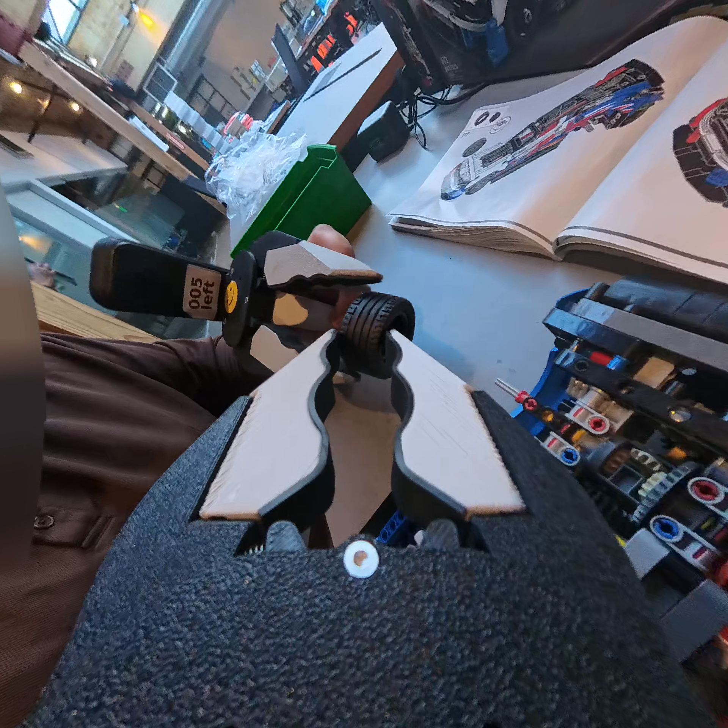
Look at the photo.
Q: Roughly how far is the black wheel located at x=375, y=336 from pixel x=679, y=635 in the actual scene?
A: distance from the black wheel located at x=375, y=336 to pixel x=679, y=635 is roughly 13.3 cm
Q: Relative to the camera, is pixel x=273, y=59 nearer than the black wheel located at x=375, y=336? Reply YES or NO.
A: NO
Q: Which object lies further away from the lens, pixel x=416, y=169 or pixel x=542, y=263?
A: Between pixel x=416, y=169 and pixel x=542, y=263, the greater distance from the camera belongs to pixel x=416, y=169.
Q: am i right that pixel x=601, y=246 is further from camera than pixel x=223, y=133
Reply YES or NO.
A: NO
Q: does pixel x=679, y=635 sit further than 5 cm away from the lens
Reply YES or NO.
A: YES
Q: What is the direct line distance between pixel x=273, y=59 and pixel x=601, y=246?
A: The distance of pixel x=273, y=59 from pixel x=601, y=246 is about 666.2 cm.
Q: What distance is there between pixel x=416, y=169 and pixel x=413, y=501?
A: Straight-line distance, pixel x=416, y=169 to pixel x=413, y=501: 53.2 cm.
